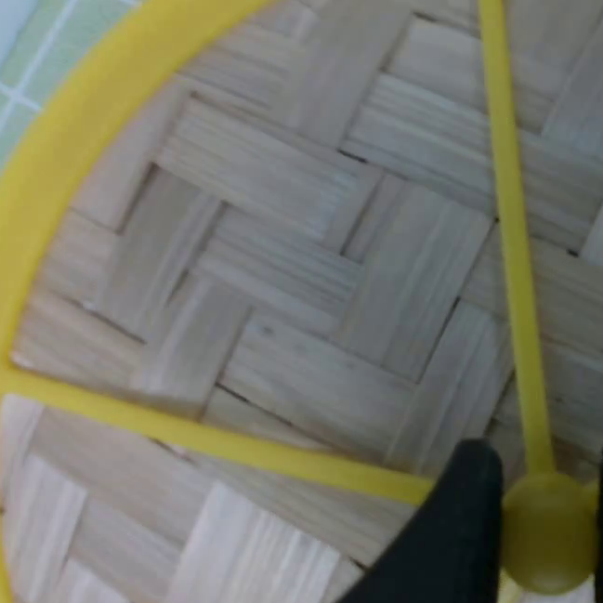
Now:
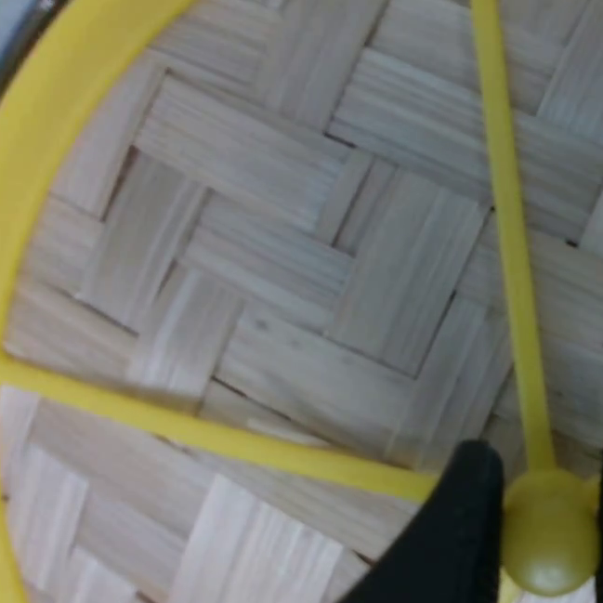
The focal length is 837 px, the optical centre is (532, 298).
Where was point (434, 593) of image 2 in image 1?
on the gripper
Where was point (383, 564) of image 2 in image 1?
on the gripper
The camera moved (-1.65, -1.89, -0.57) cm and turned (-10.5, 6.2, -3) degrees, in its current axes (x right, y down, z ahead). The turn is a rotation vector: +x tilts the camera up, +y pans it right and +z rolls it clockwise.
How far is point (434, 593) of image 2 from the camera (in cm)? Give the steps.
Same point in image 1: it moves with the camera, so can't triangulate
Estimated depth ≈ 7.8 cm
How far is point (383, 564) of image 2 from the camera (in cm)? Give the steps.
Same point in image 1: it moves with the camera, so can't triangulate
Estimated depth ≈ 8.4 cm
